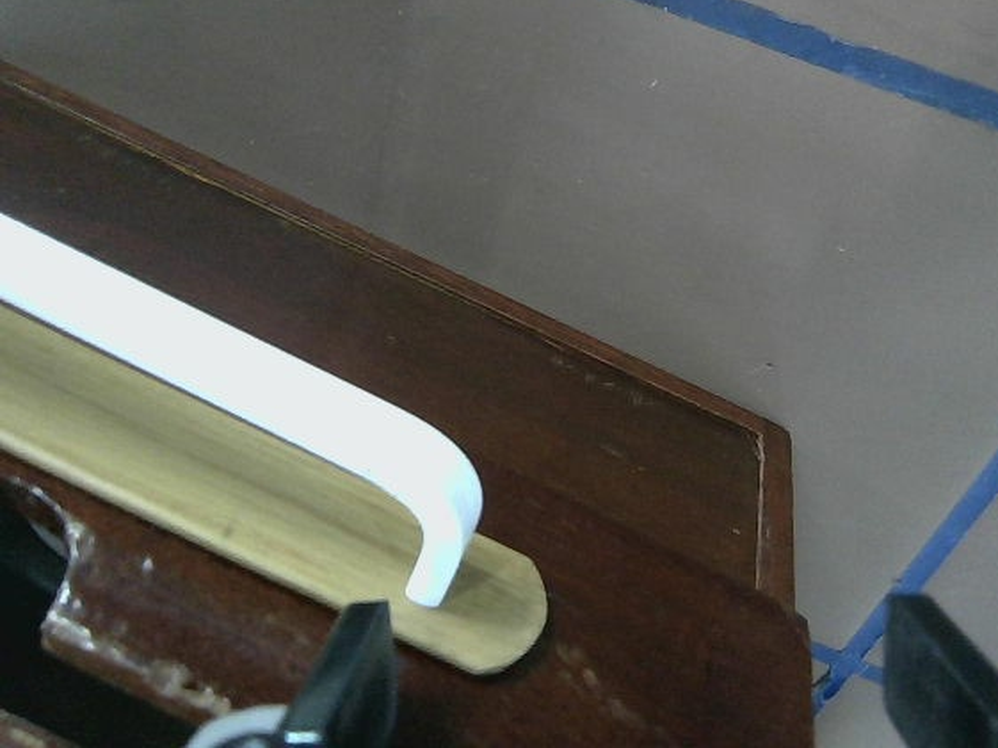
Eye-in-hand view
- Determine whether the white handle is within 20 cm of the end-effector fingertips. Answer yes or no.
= Yes.
